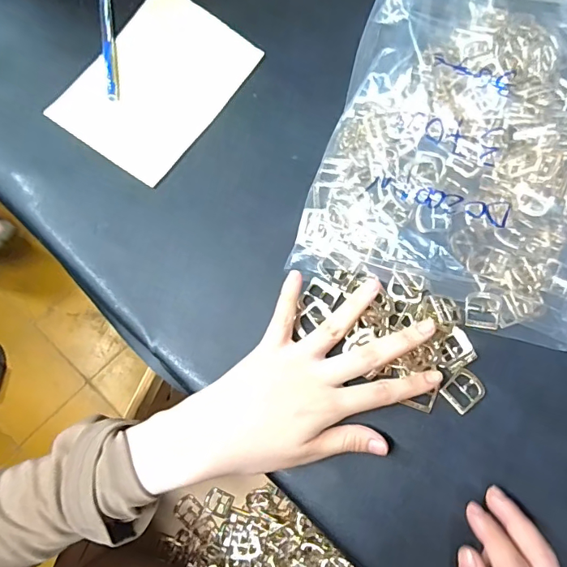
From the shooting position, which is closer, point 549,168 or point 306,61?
point 549,168

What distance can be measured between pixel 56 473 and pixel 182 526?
22.0cm

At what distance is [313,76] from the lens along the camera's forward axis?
40.3 centimetres

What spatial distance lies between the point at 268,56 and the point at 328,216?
15.9 cm

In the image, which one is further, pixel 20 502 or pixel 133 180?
pixel 133 180

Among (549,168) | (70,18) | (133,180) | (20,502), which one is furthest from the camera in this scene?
(70,18)

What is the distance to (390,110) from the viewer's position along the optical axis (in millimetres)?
366

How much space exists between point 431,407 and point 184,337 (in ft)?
0.608

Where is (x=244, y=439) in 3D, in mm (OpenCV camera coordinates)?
(-24, 99, 289)

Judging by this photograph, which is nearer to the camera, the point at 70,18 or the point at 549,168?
the point at 549,168

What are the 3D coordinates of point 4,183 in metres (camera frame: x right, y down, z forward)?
(-0.218, -0.076, 0.399)

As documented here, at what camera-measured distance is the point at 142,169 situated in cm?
38.3

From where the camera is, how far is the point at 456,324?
1.056 feet

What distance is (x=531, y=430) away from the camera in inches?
11.80

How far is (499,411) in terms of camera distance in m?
0.306

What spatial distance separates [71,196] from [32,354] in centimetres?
77.6

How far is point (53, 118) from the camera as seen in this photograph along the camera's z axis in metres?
0.399

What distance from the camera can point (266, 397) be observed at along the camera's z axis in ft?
0.992

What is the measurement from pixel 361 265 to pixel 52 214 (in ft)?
0.793

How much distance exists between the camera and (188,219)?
0.374m

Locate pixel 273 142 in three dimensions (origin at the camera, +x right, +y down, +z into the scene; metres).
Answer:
(-0.006, -0.111, 0.387)

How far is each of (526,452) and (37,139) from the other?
433 mm

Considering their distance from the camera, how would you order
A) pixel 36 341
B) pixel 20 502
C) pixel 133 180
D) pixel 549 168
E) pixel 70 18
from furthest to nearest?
pixel 36 341 → pixel 70 18 → pixel 133 180 → pixel 549 168 → pixel 20 502
